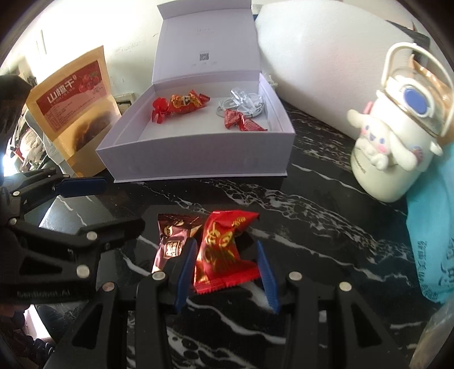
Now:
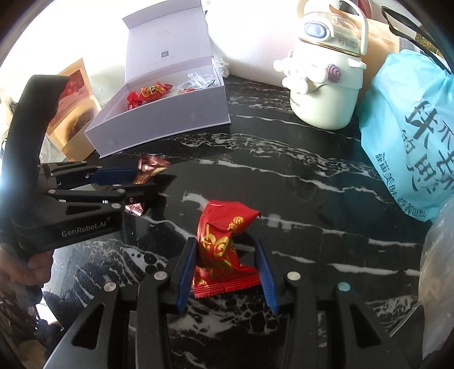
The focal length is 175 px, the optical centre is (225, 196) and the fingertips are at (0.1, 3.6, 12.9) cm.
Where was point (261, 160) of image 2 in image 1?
[320, 240]
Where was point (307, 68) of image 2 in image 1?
[393, 142]
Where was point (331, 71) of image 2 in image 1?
[418, 156]
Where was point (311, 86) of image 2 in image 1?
[389, 162]
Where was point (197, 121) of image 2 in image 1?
[249, 167]
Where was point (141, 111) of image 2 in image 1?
[180, 141]
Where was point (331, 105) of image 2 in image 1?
[397, 182]
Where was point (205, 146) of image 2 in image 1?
[258, 207]
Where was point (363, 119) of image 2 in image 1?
[413, 192]
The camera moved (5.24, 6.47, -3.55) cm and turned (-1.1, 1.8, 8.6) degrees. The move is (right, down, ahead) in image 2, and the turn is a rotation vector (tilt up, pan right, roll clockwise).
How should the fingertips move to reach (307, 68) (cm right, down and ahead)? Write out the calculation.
In image 1: (393, 142)
Lens distortion: too large to triangulate
Depth by eye ~ 13.1 cm
Right of the camera ~ 8.6 cm
Down from the camera ~ -13.3 cm
Offset = (right, down, depth) - fingertips = (8.6, -13.3, 13.1) - (0.1, 3.6, 12.9) = (8.5, -16.9, 0.2) cm
Would the fingertips close on that exact spot? no
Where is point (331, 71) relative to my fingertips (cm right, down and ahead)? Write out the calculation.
In image 1: (418, 156)
Lens distortion: too large to triangulate
Depth by eye ~ 11.9 cm
Right of the camera ~ 10.9 cm
Down from the camera ~ -12.9 cm
Offset = (right, down, depth) - fingertips = (10.9, -12.9, 11.9) - (0.1, 3.6, 12.9) = (10.8, -16.5, -1.0) cm
Would the fingertips close on that exact spot? no
